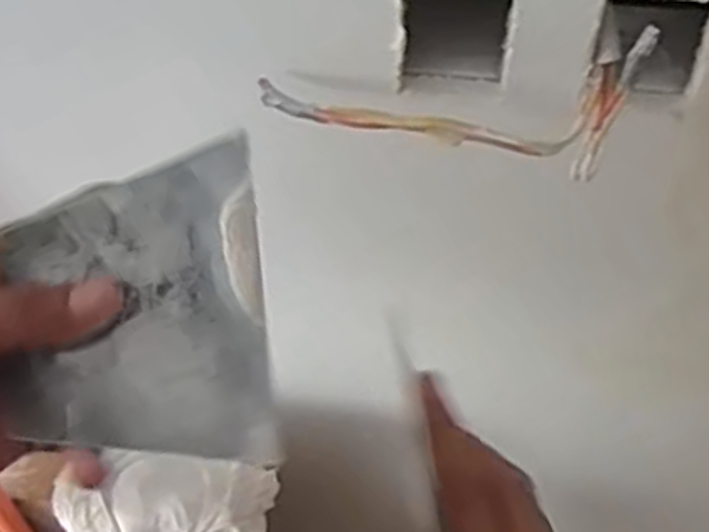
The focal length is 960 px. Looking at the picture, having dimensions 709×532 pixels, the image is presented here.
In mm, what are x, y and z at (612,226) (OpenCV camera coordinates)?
(169, -26, 630)

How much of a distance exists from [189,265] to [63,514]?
53.6 cm

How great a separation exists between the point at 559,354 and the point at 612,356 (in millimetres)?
40

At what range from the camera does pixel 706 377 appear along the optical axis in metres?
0.77

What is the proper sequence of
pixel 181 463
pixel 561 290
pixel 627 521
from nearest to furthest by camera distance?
1. pixel 561 290
2. pixel 181 463
3. pixel 627 521

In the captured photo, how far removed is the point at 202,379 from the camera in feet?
1.05

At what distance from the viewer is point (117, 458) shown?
0.79 m

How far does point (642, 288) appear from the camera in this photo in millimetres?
685

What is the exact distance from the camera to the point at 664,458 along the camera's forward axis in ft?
2.93

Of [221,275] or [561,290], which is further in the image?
[561,290]

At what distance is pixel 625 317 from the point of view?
2.350ft

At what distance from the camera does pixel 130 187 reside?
343 millimetres

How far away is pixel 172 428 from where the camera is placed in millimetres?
320

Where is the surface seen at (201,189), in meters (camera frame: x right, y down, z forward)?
(-0.053, -0.027, 0.334)

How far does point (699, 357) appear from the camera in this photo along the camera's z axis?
74.6 cm

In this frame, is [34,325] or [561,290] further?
[561,290]

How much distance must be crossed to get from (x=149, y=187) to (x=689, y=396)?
589mm

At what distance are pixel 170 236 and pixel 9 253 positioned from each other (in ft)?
0.22

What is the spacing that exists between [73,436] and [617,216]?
40.4cm

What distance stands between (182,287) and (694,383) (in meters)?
0.56

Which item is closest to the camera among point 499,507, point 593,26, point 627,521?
point 499,507

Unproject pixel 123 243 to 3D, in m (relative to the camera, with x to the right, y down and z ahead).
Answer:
(-0.081, -0.008, 0.338)

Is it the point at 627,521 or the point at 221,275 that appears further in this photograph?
the point at 627,521
